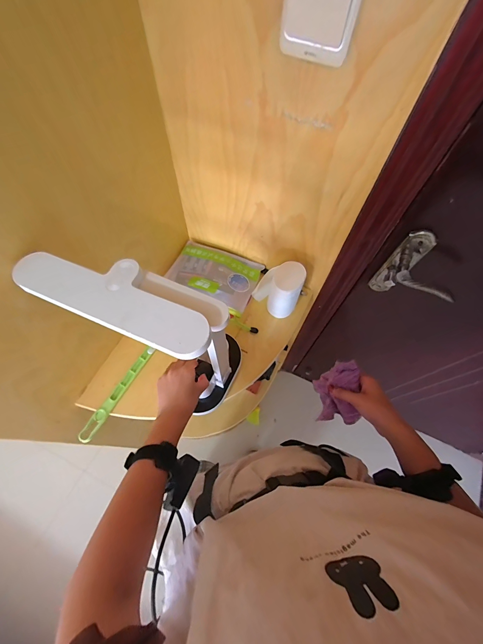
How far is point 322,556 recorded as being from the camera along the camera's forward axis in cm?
24.1

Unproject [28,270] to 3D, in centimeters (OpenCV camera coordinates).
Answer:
(-27.2, -6.5, 36.6)

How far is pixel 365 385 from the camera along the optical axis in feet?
1.626

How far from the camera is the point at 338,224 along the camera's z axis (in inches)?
22.35

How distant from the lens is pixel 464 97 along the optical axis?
1.145 feet

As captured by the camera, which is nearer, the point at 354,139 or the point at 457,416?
the point at 354,139

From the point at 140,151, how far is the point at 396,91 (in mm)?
406

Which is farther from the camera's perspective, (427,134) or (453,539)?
(427,134)

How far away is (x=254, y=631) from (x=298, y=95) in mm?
565

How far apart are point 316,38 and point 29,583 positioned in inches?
87.69

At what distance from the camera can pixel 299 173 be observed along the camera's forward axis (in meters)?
0.506

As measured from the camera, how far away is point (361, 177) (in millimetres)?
465

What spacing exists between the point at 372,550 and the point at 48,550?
1.958 meters

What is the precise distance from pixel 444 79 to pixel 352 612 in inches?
20.96

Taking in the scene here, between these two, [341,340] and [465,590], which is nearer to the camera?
[465,590]

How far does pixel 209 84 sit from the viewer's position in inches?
17.16

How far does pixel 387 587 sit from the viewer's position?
0.197 metres

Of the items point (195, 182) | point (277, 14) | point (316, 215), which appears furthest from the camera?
point (195, 182)

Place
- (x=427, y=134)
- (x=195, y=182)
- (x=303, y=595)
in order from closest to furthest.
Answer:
(x=303, y=595)
(x=427, y=134)
(x=195, y=182)

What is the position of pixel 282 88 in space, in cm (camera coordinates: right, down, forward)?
(5.7, -32.9, 40.4)

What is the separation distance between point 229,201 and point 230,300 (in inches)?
8.81

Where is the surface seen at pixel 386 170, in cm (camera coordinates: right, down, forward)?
(23.6, -24.7, 46.8)

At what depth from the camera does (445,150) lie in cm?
39.8
